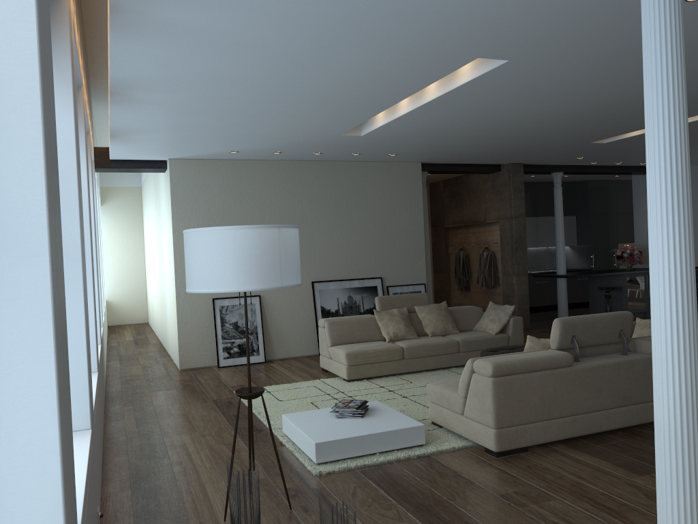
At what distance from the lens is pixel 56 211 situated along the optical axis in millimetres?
1718

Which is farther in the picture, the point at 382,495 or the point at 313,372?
the point at 313,372

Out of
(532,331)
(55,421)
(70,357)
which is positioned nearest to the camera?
(55,421)

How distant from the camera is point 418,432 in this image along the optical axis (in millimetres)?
4682

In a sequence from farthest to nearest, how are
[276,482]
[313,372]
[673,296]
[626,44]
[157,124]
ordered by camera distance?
[313,372], [157,124], [626,44], [276,482], [673,296]

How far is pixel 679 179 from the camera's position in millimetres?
2444

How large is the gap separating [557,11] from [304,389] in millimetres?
4671

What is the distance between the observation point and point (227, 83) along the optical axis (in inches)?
197

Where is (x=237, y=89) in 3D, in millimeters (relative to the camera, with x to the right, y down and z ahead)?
(-957, -1484, 5192)

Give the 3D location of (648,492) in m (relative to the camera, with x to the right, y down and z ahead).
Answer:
(1.83, 1.41, 3.69)

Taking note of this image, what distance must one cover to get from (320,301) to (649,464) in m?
5.75

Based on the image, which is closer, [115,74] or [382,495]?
[382,495]

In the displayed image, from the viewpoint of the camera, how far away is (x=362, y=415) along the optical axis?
197 inches

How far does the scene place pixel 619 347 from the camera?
16.9ft

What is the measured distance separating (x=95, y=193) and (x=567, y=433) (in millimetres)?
6839

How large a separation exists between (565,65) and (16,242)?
461cm

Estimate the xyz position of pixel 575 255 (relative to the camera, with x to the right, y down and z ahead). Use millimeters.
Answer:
(5502, -157, 14674)

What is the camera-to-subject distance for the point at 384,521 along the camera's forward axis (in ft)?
11.4

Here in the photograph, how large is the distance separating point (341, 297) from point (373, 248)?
3.16ft

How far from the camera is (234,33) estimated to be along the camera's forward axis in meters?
3.91

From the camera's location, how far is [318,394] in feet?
21.6

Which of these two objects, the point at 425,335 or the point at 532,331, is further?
the point at 532,331

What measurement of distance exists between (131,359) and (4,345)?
885 cm
